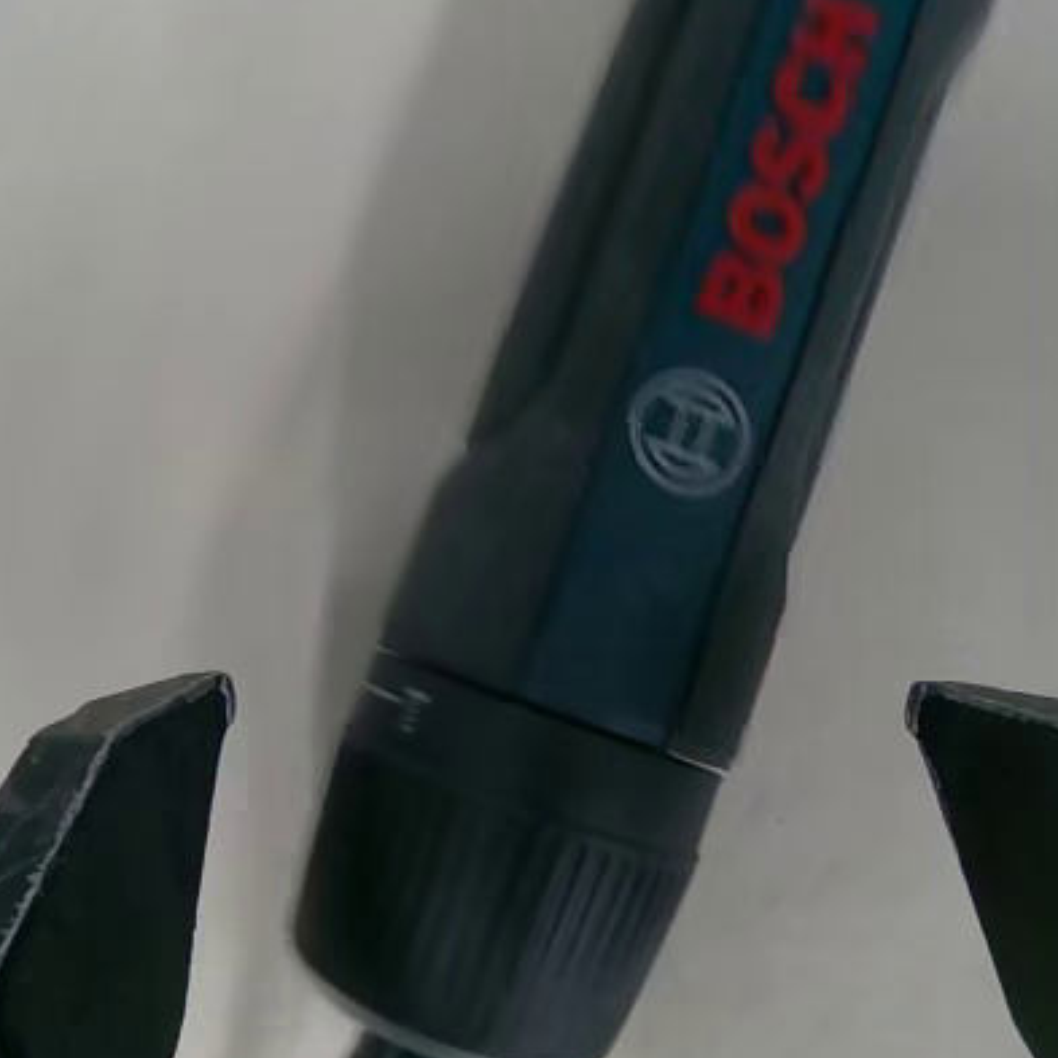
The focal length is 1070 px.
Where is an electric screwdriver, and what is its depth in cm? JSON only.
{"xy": [550, 714], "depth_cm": 9.3}
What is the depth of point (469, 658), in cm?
9.4
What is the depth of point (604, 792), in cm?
9.3
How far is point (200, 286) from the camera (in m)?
0.12
